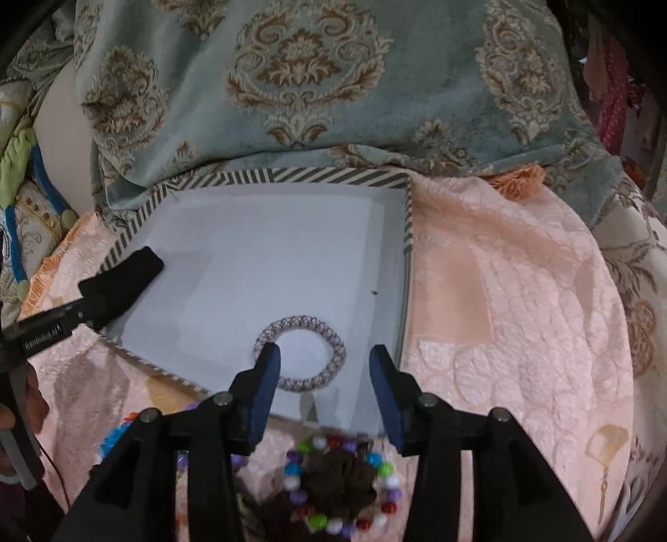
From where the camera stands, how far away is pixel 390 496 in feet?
0.34

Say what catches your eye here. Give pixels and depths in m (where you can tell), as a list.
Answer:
- striped tray (292, 175): 0.260 m
- blue damask cushion (313, 84): 0.238 m
- braided ring bangle (300, 353)

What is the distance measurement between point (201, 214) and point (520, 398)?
1.221 ft

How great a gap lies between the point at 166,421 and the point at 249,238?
0.21m

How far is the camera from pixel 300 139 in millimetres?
270

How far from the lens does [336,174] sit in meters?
0.25

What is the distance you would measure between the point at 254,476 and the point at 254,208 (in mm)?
258

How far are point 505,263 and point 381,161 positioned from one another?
0.524 ft

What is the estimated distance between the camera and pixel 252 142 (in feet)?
0.91

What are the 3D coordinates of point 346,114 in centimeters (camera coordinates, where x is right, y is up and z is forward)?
(2.8, 19.9, 24.9)

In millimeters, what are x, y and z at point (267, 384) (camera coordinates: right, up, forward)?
(-23, -40, 96)

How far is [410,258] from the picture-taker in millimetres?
169

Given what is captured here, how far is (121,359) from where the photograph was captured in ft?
0.61

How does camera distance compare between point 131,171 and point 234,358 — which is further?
point 131,171

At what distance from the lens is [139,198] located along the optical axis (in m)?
0.34

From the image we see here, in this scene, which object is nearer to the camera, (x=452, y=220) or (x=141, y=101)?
(x=452, y=220)

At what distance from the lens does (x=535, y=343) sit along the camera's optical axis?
0.479ft

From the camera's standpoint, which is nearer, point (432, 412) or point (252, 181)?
point (432, 412)
